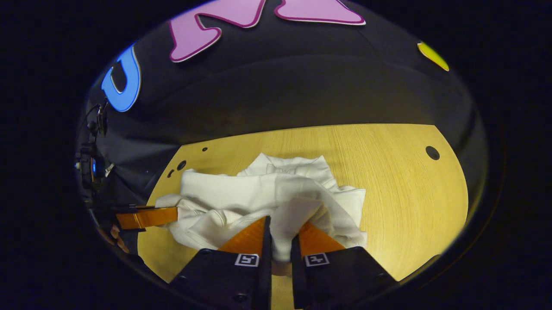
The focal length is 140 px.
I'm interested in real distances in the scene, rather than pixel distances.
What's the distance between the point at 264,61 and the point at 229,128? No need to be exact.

26 centimetres

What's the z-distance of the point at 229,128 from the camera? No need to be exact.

40 centimetres

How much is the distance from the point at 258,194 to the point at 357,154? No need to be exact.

24 centimetres

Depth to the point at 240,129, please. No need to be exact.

41 centimetres

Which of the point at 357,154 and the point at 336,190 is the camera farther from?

the point at 357,154

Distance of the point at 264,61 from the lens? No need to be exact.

19 centimetres

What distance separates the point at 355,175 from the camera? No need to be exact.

25 centimetres

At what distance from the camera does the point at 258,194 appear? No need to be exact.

23 centimetres

